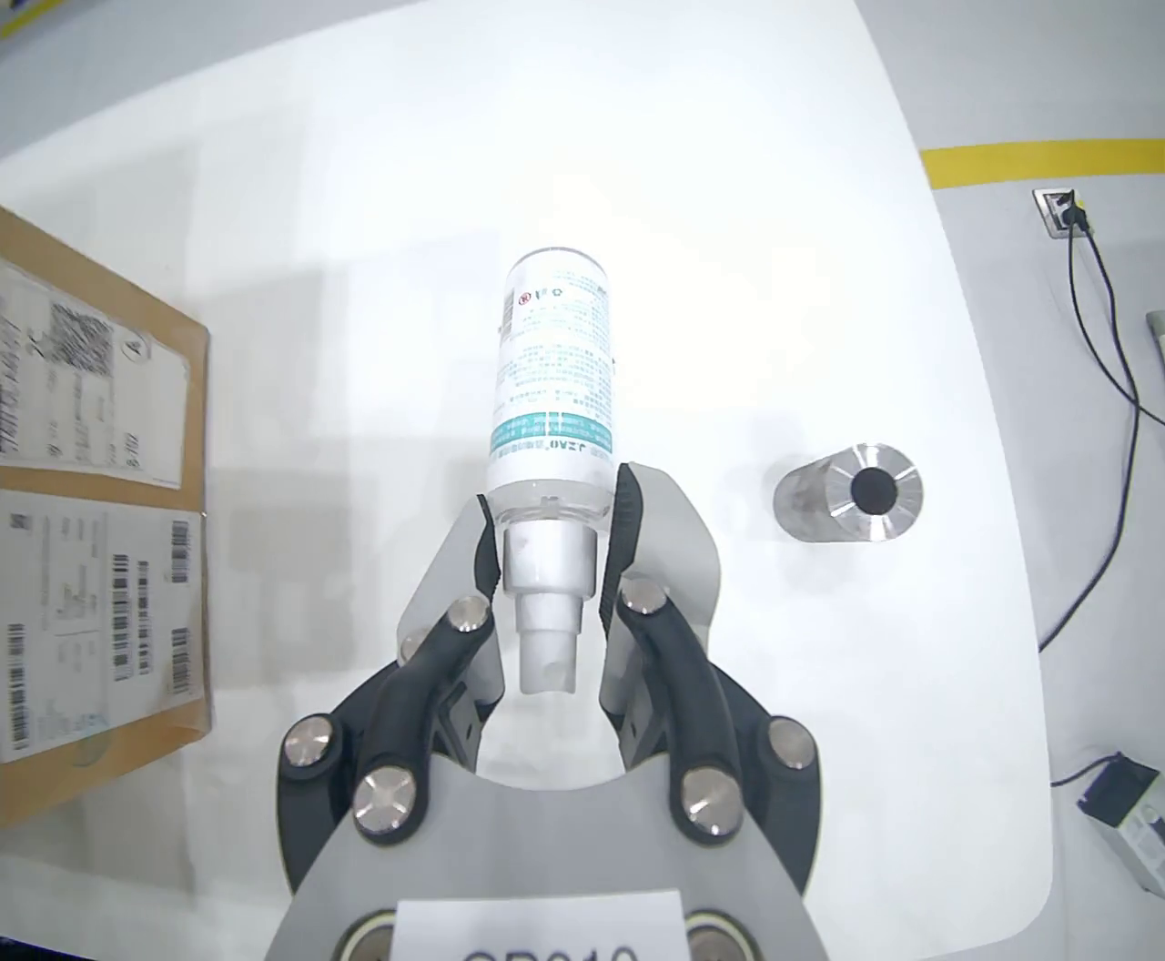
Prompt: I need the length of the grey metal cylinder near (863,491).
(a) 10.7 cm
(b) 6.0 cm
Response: b

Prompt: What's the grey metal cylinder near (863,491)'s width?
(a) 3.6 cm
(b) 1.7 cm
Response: a

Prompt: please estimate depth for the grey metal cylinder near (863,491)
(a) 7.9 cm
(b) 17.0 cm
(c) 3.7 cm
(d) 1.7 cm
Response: b

